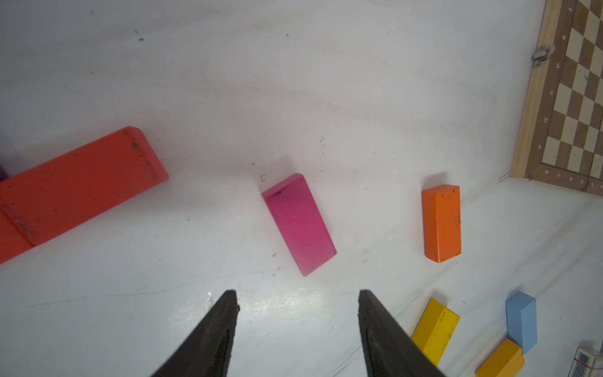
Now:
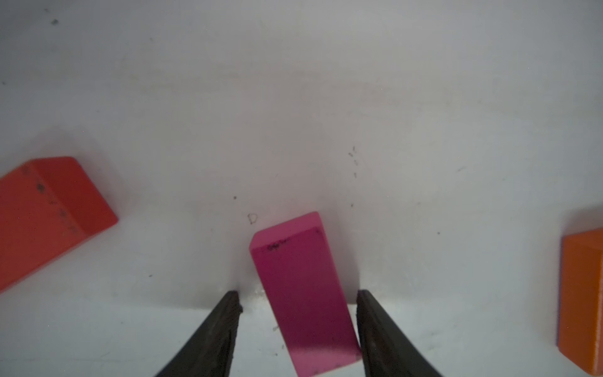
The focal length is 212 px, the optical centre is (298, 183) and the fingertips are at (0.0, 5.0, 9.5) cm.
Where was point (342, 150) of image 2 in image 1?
[315, 138]
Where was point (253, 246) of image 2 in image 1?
[265, 194]
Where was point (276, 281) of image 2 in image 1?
[282, 214]
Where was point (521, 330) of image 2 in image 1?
[407, 246]
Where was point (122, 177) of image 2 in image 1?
[176, 146]
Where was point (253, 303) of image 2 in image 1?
[264, 236]
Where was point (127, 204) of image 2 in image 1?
[177, 166]
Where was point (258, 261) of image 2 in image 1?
[269, 202]
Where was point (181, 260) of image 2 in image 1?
[214, 205]
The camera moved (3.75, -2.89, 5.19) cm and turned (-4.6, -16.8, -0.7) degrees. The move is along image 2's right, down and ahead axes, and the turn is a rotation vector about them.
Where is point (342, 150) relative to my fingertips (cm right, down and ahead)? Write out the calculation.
Match in image 1: (315, 138)
Lens distortion: small
With the camera's turn undone = (315, 138) rotated by (4.6, 16.8, 0.7) degrees = (383, 116)
Parallax in x = 383 - 342 = 41 px
Pixels from centre = 383 - 298 = 85 px
Depth = (focal length * move right - pixels from centre * move ahead) / parallax = (212 * 3.75 - 85 * 5.19) / 41 = (795 - 441.15) / 41 = 353.85 / 41 = 8.6 cm
Right of the camera = (x - centre x) * depth / focal length = (342 - 298) * 8.6 / 212 = 1.8 cm
Down from the camera = (y - centre y) * depth / focal length = (150 - 183) * 8.6 / 212 = -1.3 cm
From the fingertips = (right, down, depth) - fingertips = (1.8, -1.3, 8.6) - (0.0, 5.0, 9.5) = (1.8, -6.3, -0.9) cm
If I closed now, would that point be between the fingertips? no
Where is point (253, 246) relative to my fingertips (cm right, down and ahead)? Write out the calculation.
Match in image 1: (265, 194)
Lens distortion: small
With the camera's turn undone = (265, 194) rotated by (4.6, 16.8, 0.7) degrees = (328, 177)
Parallax in x = 328 - 253 = 75 px
Pixels from centre = 328 - 298 = 30 px
Depth = (focal length * move right - pixels from centre * move ahead) / parallax = (212 * 3.75 - 30 * 5.19) / 75 = (795 - 155.7) / 75 = 639.3 / 75 = 8.5 cm
Right of the camera = (x - centre x) * depth / focal length = (253 - 298) * 8.5 / 212 = -1.8 cm
Down from the camera = (y - centre y) * depth / focal length = (246 - 183) * 8.5 / 212 = 2.5 cm
From the fingertips = (right, down, depth) - fingertips = (-1.8, 2.5, 8.5) - (0.0, 5.0, 9.5) = (-1.8, -2.5, -1.0) cm
If I closed now, would that point be between the fingertips? no
